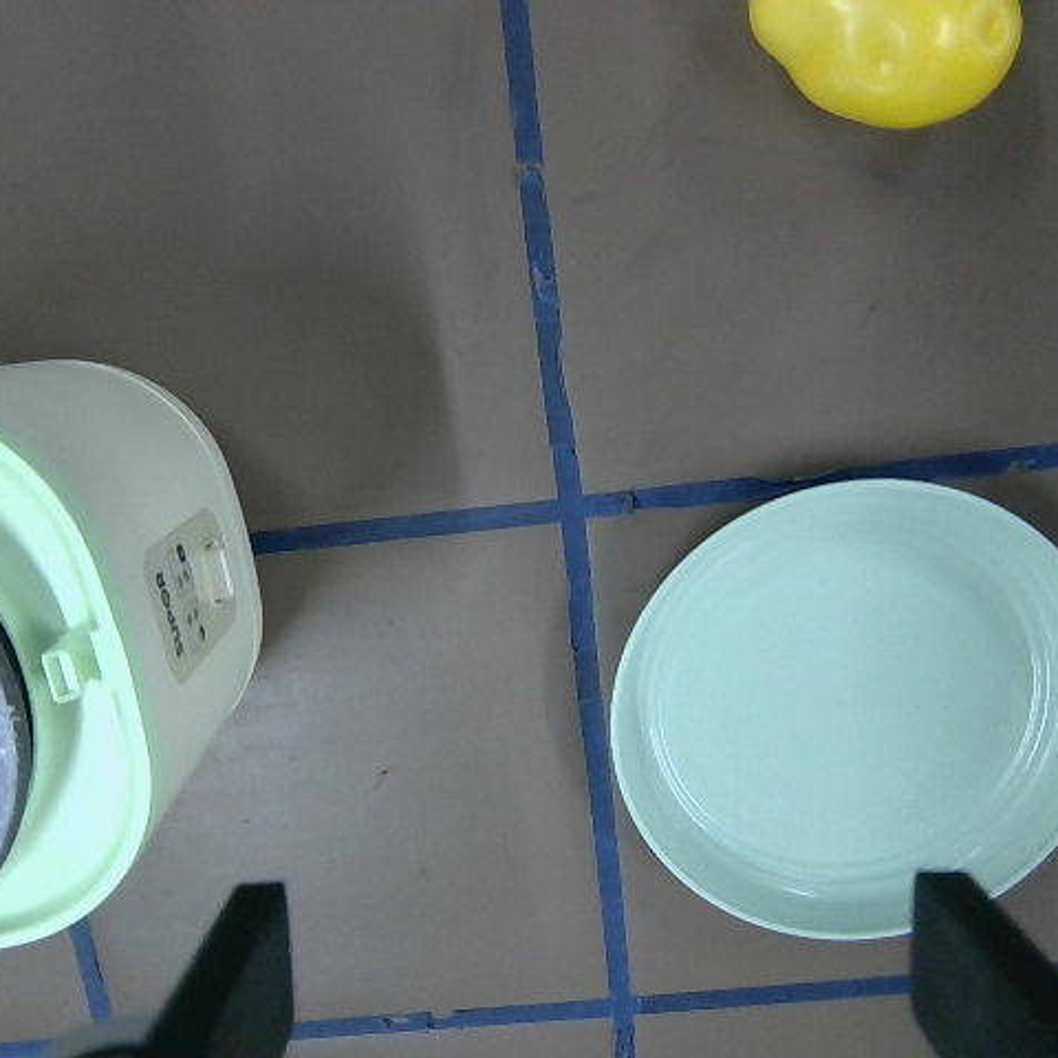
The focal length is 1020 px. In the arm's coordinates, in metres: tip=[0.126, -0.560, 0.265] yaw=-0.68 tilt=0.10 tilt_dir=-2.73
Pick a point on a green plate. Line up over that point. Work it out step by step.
Green plate: pixel (862, 699)
Spot straight below the gripper: (580, 551)
Offset right in the picture ≈ 0.118 m
Offset up in the picture ≈ -0.063 m
Picture right, in the arm's axes = (cos(yaw), sin(yaw)) = (cos(-0.68), sin(-0.68)) = (0.778, -0.629)
Picture up, in the arm's axes = (-sin(yaw), cos(yaw)) = (0.629, 0.778)
Move = offset right × picture right + offset up × picture up = 0.118 × (0.778, -0.629) + (-0.063) × (0.629, 0.778) = (0.052, -0.123) m
Target = tip + move = (0.126, -0.560) + (0.052, -0.123) = (0.178, -0.683) m
Distance to move = √(0.052² + (-0.123)²) = 0.134 m
Lined up to begin with (within 0.02 m)? 0.134 ≥ 0.02, so no
